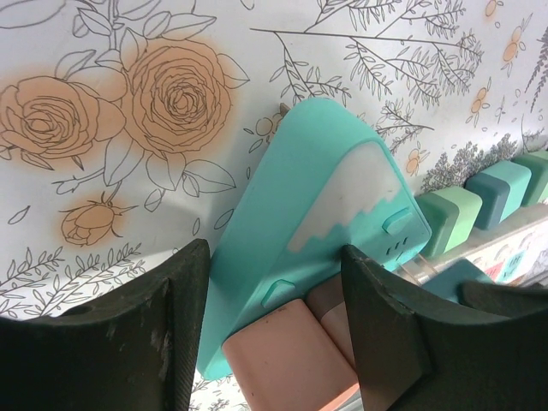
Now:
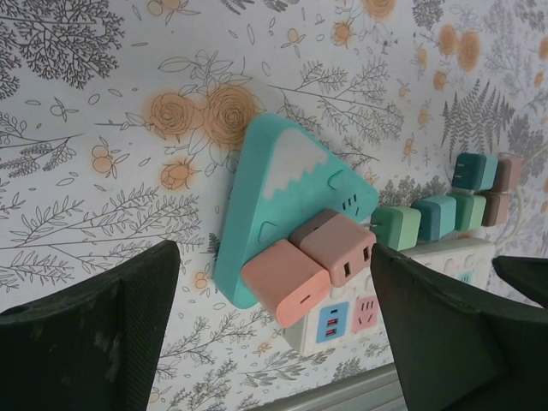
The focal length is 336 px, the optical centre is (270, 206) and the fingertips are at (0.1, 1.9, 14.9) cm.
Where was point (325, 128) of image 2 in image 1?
[356, 94]
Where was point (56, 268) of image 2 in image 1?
out of view
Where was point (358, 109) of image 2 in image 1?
[413, 51]
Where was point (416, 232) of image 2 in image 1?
[471, 225]
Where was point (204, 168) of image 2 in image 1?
[142, 200]
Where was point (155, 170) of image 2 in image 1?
[46, 224]
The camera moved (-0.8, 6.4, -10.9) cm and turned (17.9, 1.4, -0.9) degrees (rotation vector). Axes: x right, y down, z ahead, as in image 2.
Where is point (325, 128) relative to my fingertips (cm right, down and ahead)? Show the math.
Same point in image 1: (356, 94)
Lens distortion: small
Corrected for the turn = (356, 94) rotated by (-17.9, -1.4, 0.9) degrees = (344, 204)
Parallax in y = 204 - 128 = 76 px
Pixels from centre = 204 - 206 = -2 px
Depth = (focal length * move down - pixels from centre * move ahead) / parallax = (336 * 6.4 - (-2) * (-10.9)) / 76 = (2150.4 - 21.8) / 76 = 2128.6 / 76 = 28.0 cm
Right of the camera = (x - centre x) * depth / focal length = (325 - 270) * 28.0 / 336 = 4.6 cm
Down from the camera = (y - centre y) * depth / focal length = (128 - 206) * 28.0 / 336 = -6.5 cm
From the fingertips = (right, down, depth) - fingertips = (4.6, -6.5, 28.0) - (0.1, 1.9, 14.9) = (4.5, -8.4, 13.1) cm
Between the fingers? no
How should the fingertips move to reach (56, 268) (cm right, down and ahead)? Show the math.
Same point in image 1: out of view, so can't triangulate
Depth by eye ~ 20.0 cm
Right of the camera ~ -12.9 cm
Down from the camera ~ 3.7 cm
From the fingertips = (right, down, depth) - fingertips = (-12.9, 3.7, 20.0) - (0.1, 1.9, 14.9) = (-13.0, 1.8, 5.1) cm
Between the fingers? no
